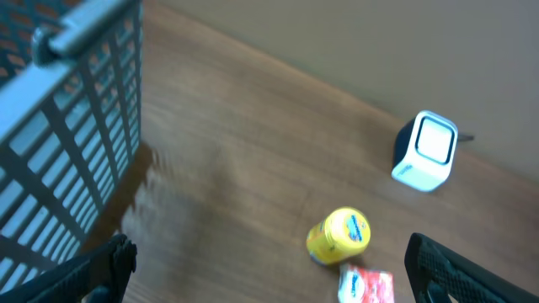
What's the remaining forward stroke to the yellow container near x=338, y=236?
1: 3.8 inches
2: 7.1 inches
=> 2
Teleop check — nudging the hand 4 inches forward, would it still be short of the red-and-white packet near x=365, y=285?
1: No
2: Yes
=> 2
The red-and-white packet near x=365, y=285 — how much sideways and how much up or down to line up?
1: right by 5.1 inches / down by 9.9 inches
2: left by 5.1 inches / down by 9.9 inches
3: left by 5.1 inches / up by 9.9 inches
4: right by 5.1 inches / up by 9.9 inches
=> 1
Can you confirm the yellow container near x=338, y=236 lies to the right of the end effector?
1: Yes
2: No
=> 1
